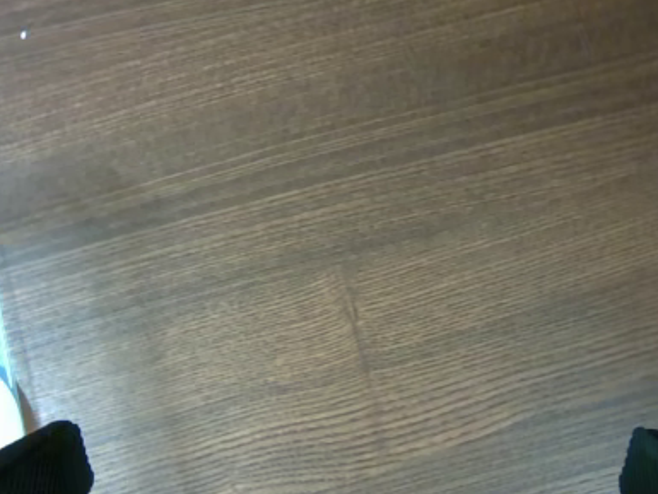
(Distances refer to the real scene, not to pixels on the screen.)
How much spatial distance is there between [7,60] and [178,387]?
20.5cm

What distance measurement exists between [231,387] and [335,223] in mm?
97

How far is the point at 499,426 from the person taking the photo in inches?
10.37

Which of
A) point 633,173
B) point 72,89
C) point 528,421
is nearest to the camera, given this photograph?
point 528,421

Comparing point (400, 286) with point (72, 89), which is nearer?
point (400, 286)

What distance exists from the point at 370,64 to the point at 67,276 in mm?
194

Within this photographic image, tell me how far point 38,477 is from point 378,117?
0.248m

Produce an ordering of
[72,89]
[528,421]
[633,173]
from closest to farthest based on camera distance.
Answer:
[528,421] < [633,173] < [72,89]

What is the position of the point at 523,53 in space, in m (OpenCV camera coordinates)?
(0.108, -0.107, 0.300)

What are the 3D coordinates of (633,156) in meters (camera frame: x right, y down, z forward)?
(0.162, -0.048, 0.287)

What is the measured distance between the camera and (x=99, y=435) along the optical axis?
0.272m

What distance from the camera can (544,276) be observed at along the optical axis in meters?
0.276

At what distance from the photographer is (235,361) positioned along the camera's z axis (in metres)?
0.276

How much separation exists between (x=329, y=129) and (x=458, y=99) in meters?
0.072

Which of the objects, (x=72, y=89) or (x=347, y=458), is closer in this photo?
(x=347, y=458)

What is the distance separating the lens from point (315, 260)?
28.3 cm

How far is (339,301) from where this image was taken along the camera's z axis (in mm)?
279

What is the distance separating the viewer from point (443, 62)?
302mm

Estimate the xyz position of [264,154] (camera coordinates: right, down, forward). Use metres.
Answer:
(-0.034, -0.049, 0.296)

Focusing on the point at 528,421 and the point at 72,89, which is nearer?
the point at 528,421

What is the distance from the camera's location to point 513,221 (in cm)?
28.3

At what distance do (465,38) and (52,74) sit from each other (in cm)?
22.9

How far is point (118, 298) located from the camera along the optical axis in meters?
0.284
